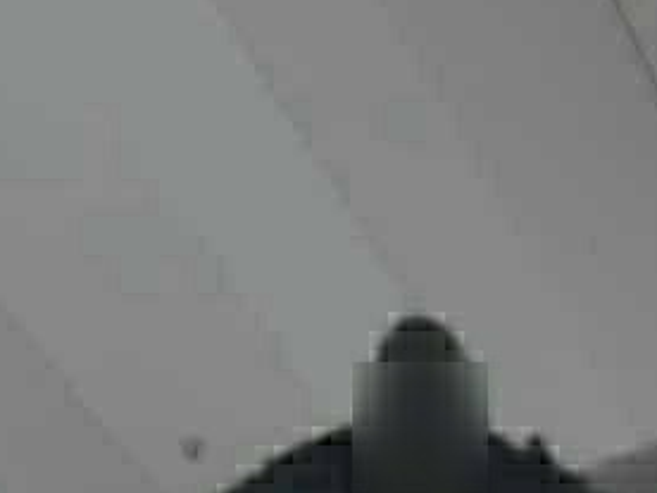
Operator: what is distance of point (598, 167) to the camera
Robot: 66.2 cm
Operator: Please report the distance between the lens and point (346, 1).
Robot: 62.2 cm
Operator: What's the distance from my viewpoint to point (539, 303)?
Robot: 69.0 cm
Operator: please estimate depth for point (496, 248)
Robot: 67.6 cm
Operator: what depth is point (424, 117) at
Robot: 64.7 cm
